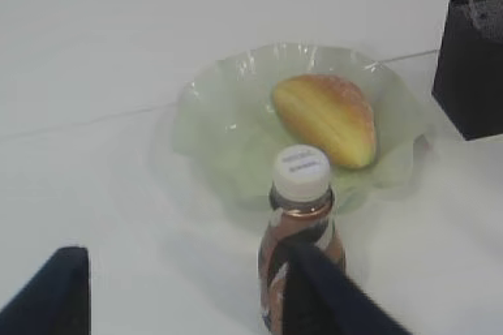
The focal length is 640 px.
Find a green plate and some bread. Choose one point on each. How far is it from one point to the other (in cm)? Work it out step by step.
Green plate: pixel (229, 129), depth ≈ 60.9 cm
Bread: pixel (322, 107), depth ≈ 54.9 cm
Difference across the image ≈ 7.6 cm
Depth difference = 60.9 - 54.9 = 6.0 cm
Straight-line distance = √(difference across the image² + depth difference²) = √(7.6² + 6.0²) = 9.7 cm
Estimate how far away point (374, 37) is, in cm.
70.4
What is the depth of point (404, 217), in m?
0.52
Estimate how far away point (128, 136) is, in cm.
63.7
